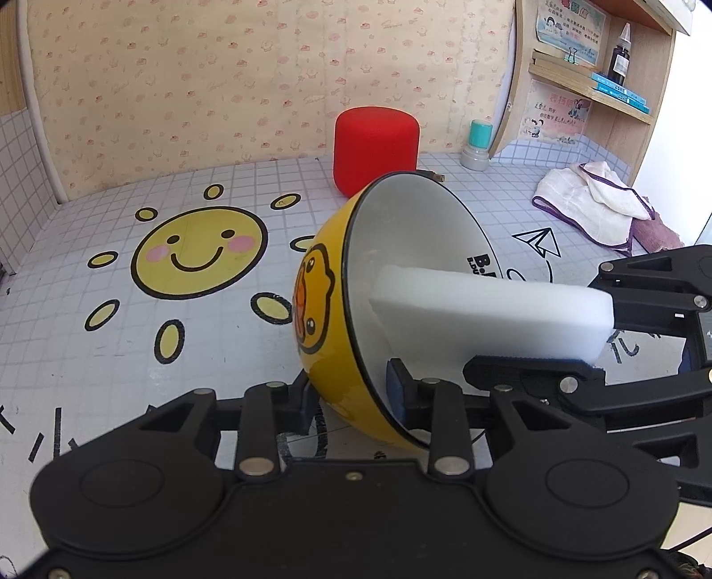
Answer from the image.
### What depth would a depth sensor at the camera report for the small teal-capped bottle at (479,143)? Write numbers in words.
thirty-six centimetres

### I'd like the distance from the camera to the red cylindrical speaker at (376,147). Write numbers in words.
twenty-five centimetres

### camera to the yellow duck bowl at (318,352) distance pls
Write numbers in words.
ten centimetres

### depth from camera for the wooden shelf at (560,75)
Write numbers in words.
twenty-seven centimetres

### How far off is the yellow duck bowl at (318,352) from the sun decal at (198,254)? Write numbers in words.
eighteen centimetres

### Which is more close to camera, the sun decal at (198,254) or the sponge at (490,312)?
the sponge

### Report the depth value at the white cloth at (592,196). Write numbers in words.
thirty-three centimetres

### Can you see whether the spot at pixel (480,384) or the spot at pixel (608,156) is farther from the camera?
the spot at pixel (608,156)

